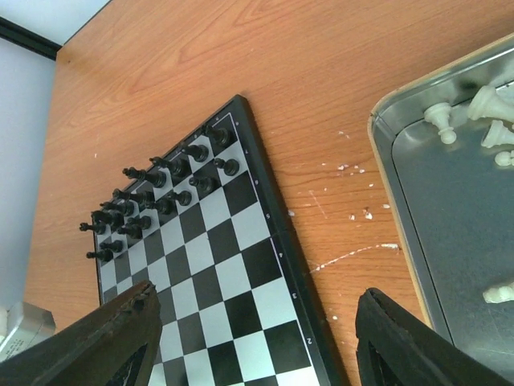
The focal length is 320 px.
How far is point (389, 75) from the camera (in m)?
0.230
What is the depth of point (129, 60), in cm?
47.0
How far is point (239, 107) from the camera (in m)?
0.295
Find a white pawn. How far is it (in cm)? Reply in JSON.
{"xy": [438, 112], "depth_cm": 18.9}
